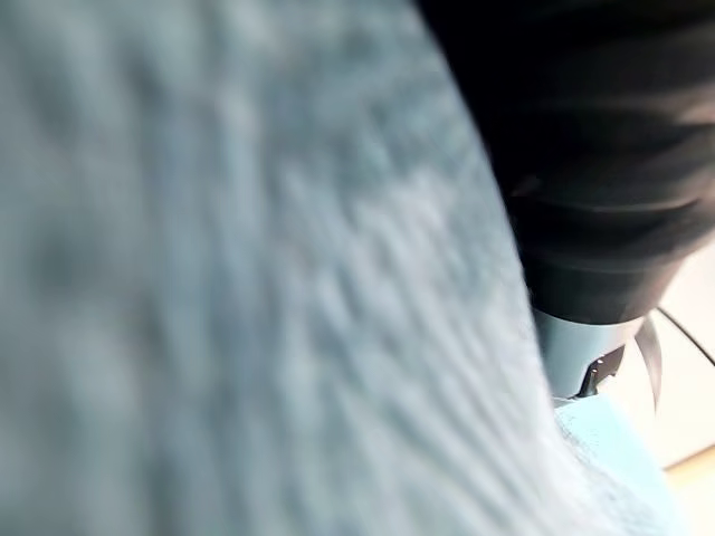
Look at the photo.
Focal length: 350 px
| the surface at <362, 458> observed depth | 63 millimetres |
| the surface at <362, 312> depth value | 74 millimetres |
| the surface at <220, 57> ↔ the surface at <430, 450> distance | 78 millimetres |
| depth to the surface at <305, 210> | 73 millimetres |
